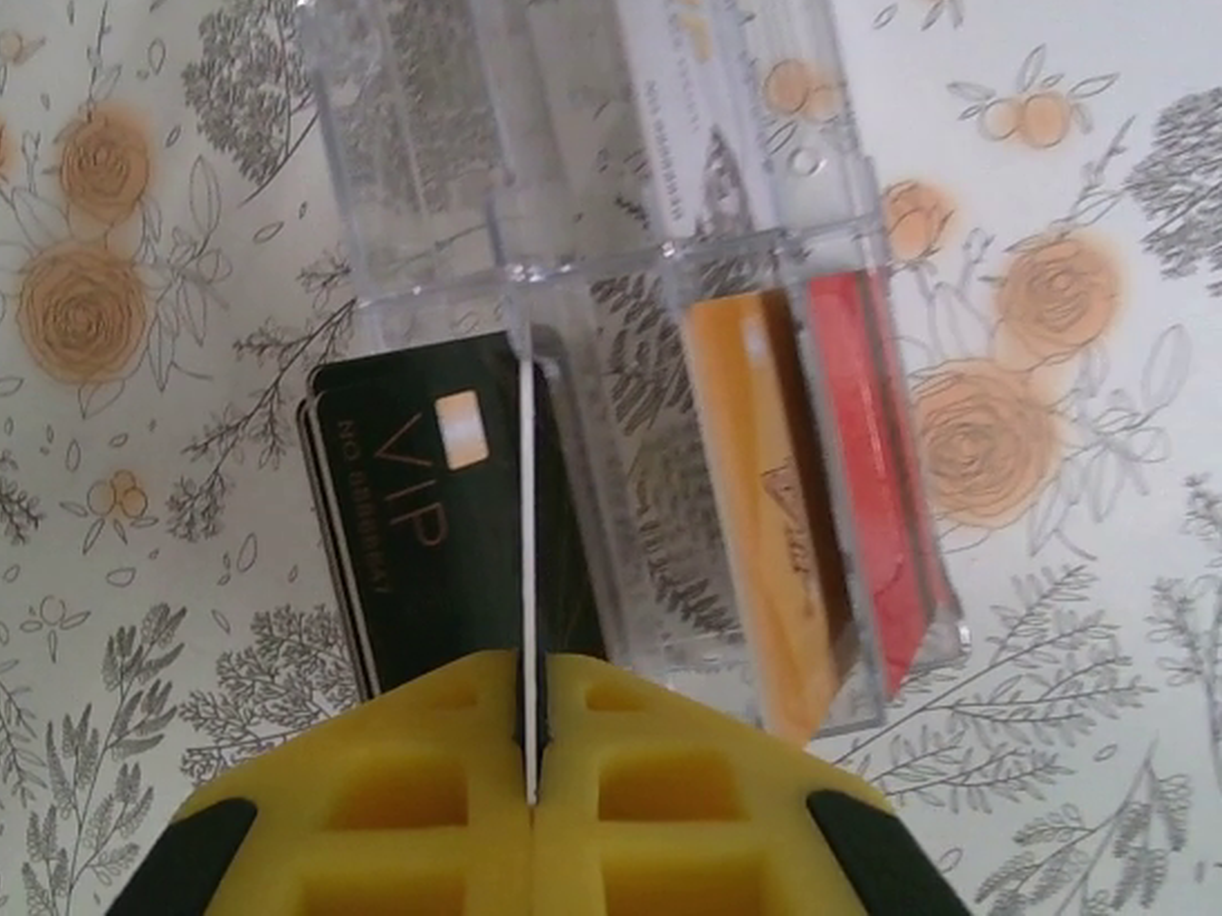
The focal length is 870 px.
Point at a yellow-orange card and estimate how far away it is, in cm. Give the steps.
Position in the image: (753, 401)
Opposite edges: (732, 299), (817, 726)
Size in the image = sqrt((817 - 732)**2 + (726 - 299)**2) = 435 px
Physical size ~ 8.1 cm
Depth = focal length * physical size / size in the image = 870 * 8.1 / 435 = 16.2 cm
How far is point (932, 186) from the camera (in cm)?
21.2
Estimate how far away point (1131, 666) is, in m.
0.213
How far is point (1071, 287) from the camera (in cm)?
21.0
